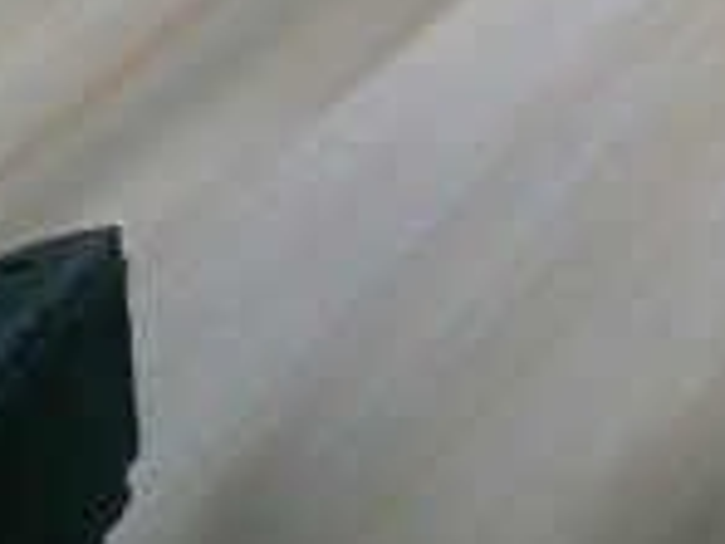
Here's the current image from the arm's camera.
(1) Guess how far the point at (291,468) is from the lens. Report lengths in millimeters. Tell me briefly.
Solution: From the lens, the point at (291,468) is about 127 mm away.
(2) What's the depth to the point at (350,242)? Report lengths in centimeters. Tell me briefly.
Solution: Along the camera's viewing axis, the point at (350,242) is 13.8 cm out.
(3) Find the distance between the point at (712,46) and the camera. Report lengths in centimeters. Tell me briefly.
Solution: In this image, the depth of the point at (712,46) is roughly 14.8 cm.
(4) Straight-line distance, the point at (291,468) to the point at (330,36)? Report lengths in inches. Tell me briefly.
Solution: The distance separating the point at (291,468) and the point at (330,36) is roughly 2.4 in.
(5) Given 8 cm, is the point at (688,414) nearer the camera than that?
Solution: no
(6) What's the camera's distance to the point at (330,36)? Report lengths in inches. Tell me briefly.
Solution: The range from the camera to the point at (330,36) is 5.9 in.
